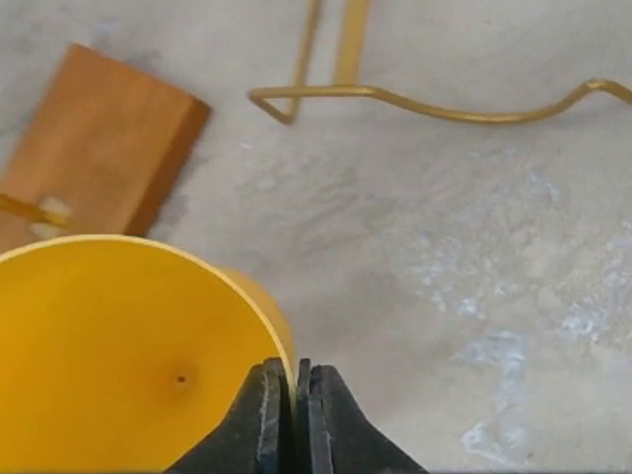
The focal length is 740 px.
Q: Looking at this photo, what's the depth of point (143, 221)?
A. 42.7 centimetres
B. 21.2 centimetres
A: A. 42.7 centimetres
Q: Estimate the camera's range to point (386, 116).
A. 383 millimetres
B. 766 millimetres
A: A. 383 millimetres
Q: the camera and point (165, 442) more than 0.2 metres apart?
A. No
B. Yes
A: A. No
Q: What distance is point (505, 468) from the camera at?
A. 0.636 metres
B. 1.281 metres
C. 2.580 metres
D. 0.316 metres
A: D. 0.316 metres
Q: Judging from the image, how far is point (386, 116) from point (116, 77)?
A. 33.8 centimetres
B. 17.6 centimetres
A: B. 17.6 centimetres
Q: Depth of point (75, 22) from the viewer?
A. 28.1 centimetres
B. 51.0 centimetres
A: B. 51.0 centimetres
